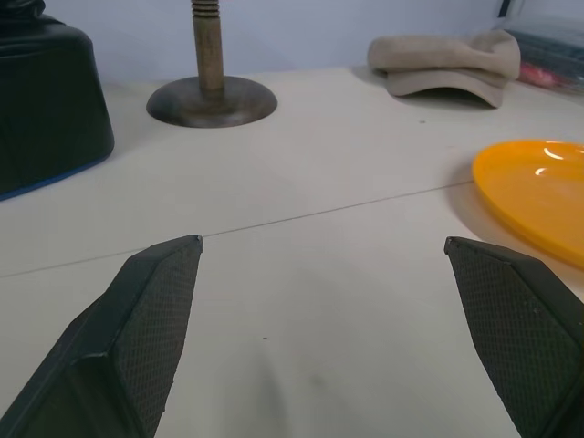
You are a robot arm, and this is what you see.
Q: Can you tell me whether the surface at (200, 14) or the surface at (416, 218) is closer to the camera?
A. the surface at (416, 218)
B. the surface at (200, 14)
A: A
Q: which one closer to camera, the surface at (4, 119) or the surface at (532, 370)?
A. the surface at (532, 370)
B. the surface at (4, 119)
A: A
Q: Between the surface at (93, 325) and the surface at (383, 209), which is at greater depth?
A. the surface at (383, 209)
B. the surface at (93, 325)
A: A
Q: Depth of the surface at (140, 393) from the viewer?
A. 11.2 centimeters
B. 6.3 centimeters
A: B
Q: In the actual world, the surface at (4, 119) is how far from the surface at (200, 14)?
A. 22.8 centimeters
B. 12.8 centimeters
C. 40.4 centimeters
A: A
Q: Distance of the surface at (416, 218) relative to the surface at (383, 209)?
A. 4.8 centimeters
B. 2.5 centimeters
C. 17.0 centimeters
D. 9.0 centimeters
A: B
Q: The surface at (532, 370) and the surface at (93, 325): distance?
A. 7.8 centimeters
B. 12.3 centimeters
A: A
